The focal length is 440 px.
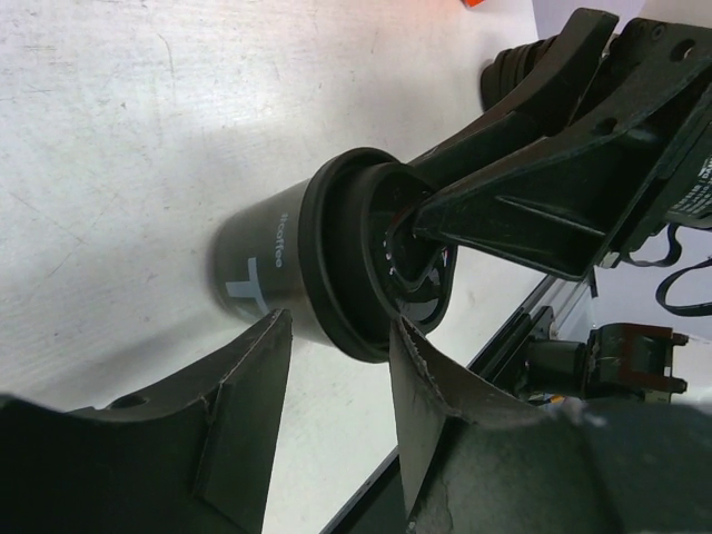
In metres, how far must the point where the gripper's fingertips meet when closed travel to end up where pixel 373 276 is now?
0.021

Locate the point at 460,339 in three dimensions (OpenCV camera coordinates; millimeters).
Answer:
(101, 64, 416)

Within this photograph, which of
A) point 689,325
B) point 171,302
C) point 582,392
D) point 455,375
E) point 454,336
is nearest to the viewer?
point 455,375

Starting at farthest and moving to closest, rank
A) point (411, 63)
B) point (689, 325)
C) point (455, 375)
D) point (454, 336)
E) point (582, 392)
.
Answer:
point (689, 325)
point (582, 392)
point (454, 336)
point (411, 63)
point (455, 375)

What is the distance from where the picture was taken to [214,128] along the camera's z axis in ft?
0.768

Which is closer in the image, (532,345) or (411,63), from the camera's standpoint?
(411,63)

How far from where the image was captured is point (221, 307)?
23.4cm

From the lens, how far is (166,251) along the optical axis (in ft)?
0.698

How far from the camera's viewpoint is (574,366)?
1.494 ft

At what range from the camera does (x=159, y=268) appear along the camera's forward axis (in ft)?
0.690

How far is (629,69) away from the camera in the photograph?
0.185 meters

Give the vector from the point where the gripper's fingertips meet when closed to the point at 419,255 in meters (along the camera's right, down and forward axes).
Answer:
(0.033, -0.024, 0.038)

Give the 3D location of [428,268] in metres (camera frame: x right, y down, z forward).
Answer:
(0.032, -0.001, 0.188)

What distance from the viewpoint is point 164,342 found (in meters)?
0.210

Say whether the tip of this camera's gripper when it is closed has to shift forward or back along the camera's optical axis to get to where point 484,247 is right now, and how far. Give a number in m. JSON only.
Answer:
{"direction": "forward", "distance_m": 0.040}

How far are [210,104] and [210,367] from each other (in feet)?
0.604

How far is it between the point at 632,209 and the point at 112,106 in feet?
0.770

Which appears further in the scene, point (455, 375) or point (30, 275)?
point (30, 275)

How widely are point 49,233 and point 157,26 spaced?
115mm

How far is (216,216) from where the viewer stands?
0.233m

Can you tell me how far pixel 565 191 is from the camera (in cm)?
18.1

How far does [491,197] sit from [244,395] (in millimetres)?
132

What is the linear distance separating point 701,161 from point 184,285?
23.2 centimetres

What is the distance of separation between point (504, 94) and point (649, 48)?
0.921 ft

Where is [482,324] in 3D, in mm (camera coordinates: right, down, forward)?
(133, 54, 451)

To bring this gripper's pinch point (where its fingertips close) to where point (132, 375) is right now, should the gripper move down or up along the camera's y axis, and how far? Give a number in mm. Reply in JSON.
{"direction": "down", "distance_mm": 30}

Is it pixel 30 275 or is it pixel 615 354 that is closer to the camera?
pixel 30 275
